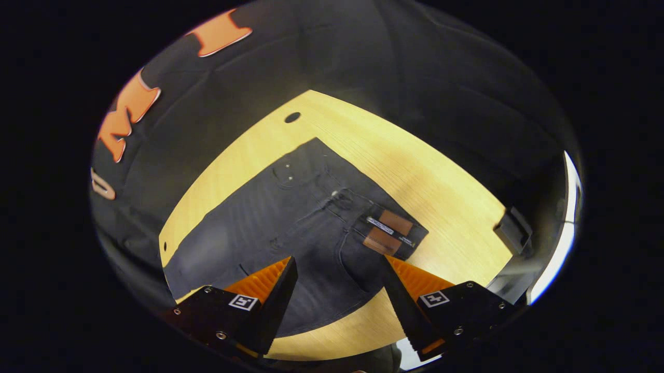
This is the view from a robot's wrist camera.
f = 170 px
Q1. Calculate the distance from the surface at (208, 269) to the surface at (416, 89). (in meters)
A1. 0.932 meters

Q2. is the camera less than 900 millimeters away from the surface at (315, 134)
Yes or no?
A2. yes

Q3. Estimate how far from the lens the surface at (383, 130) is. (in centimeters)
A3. 31.6 centimeters

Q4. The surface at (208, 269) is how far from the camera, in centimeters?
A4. 26.6 centimeters

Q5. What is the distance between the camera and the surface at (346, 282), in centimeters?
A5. 18.4 centimeters

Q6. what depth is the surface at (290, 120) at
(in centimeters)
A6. 45.3 centimeters

